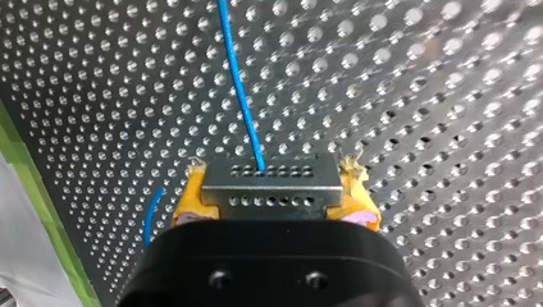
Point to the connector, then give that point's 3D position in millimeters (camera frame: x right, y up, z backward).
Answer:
(270, 175), at (0, -6, -121)

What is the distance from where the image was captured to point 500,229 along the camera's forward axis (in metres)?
0.26

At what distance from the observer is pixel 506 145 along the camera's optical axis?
9.26 inches

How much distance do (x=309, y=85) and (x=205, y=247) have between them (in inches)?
7.96

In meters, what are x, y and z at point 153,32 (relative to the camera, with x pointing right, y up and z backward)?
(-0.091, 0.097, -0.297)

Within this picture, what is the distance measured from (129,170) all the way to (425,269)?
283 mm

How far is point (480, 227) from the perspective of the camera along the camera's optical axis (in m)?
0.27

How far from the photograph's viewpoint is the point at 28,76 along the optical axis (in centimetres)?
37.7

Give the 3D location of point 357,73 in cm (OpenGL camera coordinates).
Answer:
(5.7, 5.5, -25.0)

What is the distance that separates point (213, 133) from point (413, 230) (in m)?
0.17

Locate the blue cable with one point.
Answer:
(240,82)

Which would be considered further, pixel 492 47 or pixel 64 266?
pixel 64 266

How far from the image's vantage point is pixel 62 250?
0.50 meters

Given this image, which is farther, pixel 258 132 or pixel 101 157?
pixel 101 157

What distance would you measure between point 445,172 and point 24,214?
0.51m

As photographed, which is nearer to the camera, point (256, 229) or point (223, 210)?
point (256, 229)

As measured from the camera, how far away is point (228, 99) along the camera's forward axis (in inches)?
11.76

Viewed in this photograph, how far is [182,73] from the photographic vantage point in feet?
1.00

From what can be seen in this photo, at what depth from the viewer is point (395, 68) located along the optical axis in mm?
240
